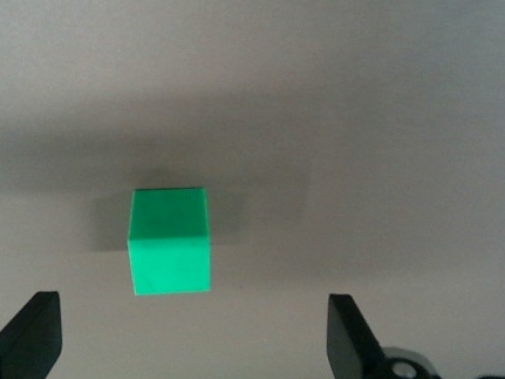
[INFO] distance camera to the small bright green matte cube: 7in.
